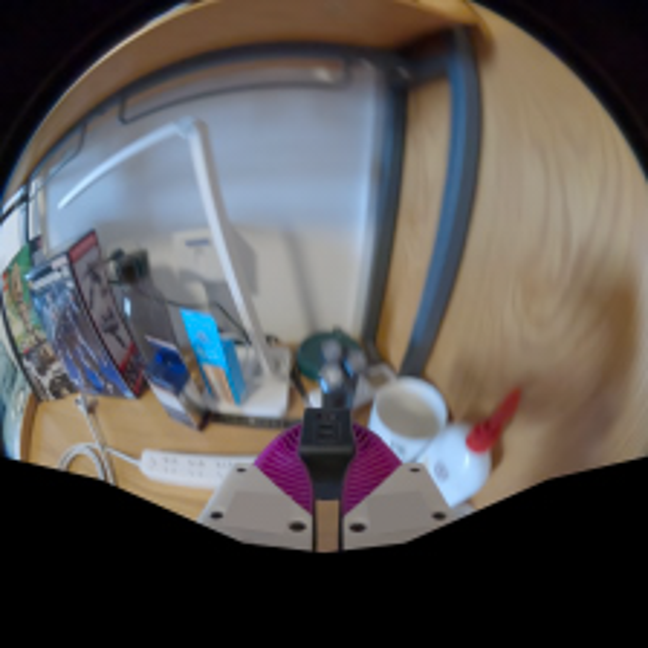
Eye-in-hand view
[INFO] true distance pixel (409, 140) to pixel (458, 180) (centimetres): 17.5
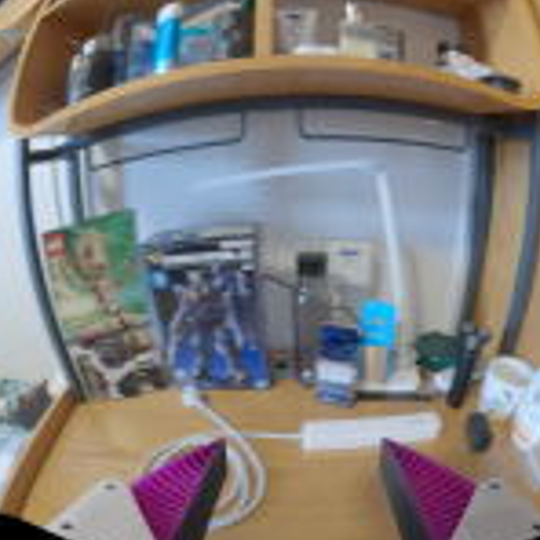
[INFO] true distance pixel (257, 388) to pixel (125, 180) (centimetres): 52.8
